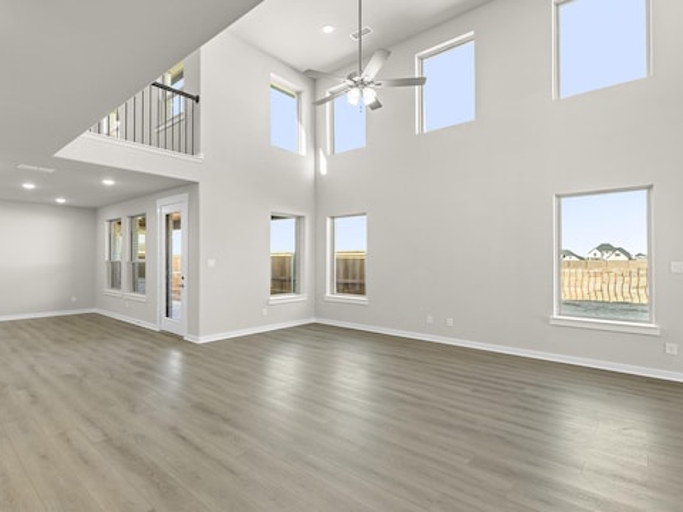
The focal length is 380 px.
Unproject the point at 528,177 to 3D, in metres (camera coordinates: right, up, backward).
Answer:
(2.39, 1.03, -5.24)

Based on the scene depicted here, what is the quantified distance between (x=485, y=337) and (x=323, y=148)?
14.4 feet

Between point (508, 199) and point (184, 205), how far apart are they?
4.68 metres

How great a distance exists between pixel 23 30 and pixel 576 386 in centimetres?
517

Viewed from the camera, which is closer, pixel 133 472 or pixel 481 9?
pixel 133 472

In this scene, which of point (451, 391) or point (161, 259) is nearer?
point (451, 391)

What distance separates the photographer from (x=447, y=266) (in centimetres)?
588

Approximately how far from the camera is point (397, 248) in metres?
6.40

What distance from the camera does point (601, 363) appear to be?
15.5 ft

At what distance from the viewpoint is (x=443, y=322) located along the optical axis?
233 inches

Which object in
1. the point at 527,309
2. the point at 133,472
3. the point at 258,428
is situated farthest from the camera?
the point at 527,309

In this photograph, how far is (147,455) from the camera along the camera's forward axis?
7.75ft

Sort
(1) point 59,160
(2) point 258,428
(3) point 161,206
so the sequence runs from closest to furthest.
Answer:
(2) point 258,428, (1) point 59,160, (3) point 161,206

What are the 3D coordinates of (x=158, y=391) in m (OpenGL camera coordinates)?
(-1.75, -1.29, -3.49)

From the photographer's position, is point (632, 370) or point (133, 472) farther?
point (632, 370)

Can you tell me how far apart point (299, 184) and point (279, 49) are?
7.60ft

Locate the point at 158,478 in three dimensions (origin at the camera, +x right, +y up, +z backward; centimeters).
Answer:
(-107, -129, -213)

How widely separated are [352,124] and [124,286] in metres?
5.48

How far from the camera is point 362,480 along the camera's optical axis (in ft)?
7.34

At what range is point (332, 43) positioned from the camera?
20.8ft

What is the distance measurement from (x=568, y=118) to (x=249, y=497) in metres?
5.30

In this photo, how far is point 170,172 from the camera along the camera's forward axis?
204 inches

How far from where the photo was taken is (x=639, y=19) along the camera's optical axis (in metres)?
4.67
